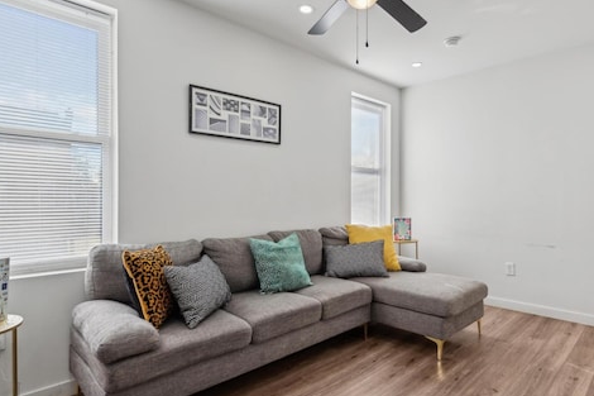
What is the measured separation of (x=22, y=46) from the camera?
91.4 inches

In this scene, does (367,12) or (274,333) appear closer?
(274,333)

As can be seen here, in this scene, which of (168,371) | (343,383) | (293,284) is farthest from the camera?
(293,284)

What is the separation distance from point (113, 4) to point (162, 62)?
1.45 ft

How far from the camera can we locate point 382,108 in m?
4.74

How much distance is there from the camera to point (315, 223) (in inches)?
151

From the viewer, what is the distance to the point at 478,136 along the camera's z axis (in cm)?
403

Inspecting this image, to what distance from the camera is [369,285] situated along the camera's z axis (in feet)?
10.0

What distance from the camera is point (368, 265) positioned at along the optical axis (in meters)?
3.25

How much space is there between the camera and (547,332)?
3042mm

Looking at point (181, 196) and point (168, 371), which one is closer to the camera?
point (168, 371)

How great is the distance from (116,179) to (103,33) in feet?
3.31

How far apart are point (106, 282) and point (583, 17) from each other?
13.5 feet

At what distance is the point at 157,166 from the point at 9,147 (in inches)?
32.2

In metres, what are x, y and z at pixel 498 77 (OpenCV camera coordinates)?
(2.32, -1.37, 3.86)

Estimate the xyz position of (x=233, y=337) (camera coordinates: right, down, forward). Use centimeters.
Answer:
(-37, 83, 211)

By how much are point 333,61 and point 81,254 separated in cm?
304

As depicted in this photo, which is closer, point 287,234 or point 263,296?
point 263,296

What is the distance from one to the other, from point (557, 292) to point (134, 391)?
12.6ft

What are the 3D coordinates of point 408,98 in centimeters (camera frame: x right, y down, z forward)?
(157, -138, 478)

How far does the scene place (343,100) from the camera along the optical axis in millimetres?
4130

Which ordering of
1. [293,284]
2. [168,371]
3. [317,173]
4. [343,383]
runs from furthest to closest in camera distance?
1. [317,173]
2. [293,284]
3. [343,383]
4. [168,371]

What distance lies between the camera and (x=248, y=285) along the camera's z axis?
287 cm
